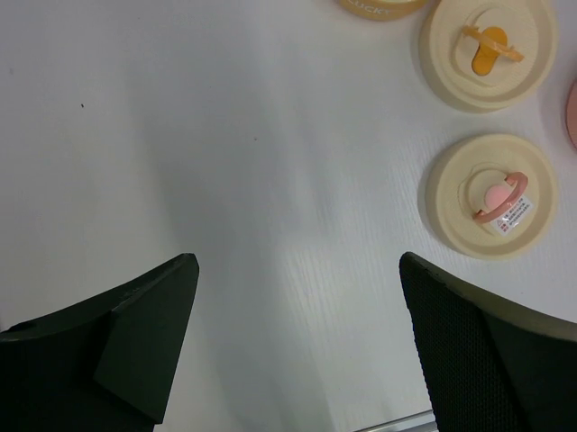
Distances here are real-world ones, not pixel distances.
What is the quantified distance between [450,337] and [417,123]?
0.26 metres

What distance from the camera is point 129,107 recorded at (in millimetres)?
303

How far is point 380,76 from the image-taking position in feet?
1.03

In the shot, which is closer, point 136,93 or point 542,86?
point 136,93

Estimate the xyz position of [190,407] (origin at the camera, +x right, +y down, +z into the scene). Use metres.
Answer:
(-0.097, 0.182, 0.332)

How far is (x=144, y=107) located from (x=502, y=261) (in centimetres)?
36.0

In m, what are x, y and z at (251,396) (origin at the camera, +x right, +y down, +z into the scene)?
(-0.039, 0.172, 0.335)

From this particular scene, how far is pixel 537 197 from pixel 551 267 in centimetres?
7.6

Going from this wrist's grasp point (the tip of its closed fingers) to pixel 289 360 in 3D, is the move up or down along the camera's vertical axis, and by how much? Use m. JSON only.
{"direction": "down", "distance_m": 0.118}

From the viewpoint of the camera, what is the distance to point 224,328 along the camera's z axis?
32.7 centimetres

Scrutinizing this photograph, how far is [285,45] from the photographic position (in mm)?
306

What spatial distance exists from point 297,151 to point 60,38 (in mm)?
221

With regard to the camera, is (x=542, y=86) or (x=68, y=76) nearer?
(x=68, y=76)

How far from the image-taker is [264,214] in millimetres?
319

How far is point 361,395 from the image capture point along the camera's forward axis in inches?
13.47

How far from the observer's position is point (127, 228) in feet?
1.02

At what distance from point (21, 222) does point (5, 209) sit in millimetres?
17

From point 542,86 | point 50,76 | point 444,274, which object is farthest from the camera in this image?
point 542,86

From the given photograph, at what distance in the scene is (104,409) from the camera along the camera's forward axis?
0.267ft

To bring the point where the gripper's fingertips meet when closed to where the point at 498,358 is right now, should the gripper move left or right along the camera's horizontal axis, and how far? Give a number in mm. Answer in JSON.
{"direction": "right", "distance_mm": 43}

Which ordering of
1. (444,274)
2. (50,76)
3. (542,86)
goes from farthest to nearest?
1. (542,86)
2. (50,76)
3. (444,274)

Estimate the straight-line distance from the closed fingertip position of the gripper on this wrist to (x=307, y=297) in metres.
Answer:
0.19

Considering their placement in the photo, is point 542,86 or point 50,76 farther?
point 542,86

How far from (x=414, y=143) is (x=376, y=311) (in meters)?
0.16

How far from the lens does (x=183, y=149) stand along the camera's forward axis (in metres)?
0.31

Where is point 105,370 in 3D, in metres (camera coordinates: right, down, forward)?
(-0.044, 0.036, 0.081)

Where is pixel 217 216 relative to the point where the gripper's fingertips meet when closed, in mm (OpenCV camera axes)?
(-68, -19, 167)
